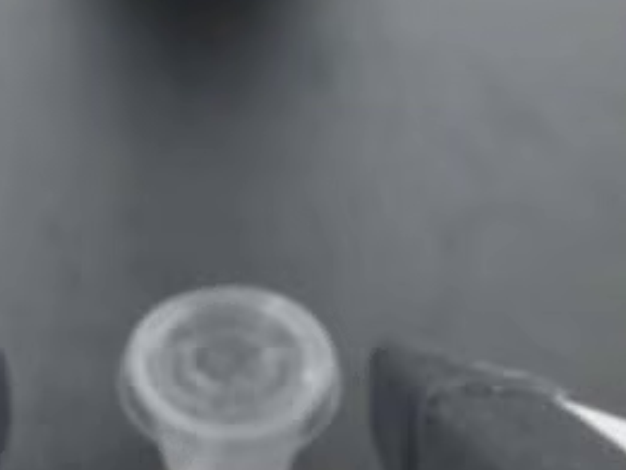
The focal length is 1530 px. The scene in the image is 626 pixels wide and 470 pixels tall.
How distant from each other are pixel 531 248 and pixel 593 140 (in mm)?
52

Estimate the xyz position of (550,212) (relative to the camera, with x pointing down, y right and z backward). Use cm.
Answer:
(-0.6, 6.4, -41.9)

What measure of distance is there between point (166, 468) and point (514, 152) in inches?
5.91

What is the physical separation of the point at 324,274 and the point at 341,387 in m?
0.038

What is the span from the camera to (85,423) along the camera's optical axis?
35.1 cm

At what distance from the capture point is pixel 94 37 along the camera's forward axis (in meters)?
0.468

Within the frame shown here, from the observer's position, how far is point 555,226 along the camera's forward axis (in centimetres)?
41.4

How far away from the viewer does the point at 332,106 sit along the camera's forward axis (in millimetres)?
448

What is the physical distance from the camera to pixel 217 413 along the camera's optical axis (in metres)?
0.320

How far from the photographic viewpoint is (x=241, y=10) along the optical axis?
482 mm

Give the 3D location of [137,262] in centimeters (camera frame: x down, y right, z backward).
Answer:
(0.7, -4.5, -39.4)

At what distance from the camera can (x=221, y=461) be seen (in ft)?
1.057

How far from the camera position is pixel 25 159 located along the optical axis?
1.388ft

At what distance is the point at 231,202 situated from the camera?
0.413m

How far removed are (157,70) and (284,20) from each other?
0.047 metres

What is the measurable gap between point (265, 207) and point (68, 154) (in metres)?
0.059

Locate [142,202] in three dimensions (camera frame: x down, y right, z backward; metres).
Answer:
(-0.009, -0.046, -0.412)

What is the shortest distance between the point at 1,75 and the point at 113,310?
107mm
